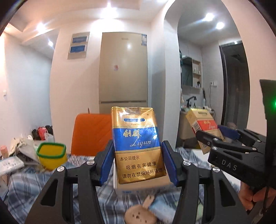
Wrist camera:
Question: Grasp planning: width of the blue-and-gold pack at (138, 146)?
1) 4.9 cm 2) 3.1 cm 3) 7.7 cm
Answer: 1)

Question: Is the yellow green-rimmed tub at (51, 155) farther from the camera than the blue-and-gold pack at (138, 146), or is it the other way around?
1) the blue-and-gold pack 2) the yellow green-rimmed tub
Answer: 2)

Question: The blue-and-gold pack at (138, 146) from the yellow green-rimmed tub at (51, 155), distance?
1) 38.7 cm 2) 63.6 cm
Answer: 1)

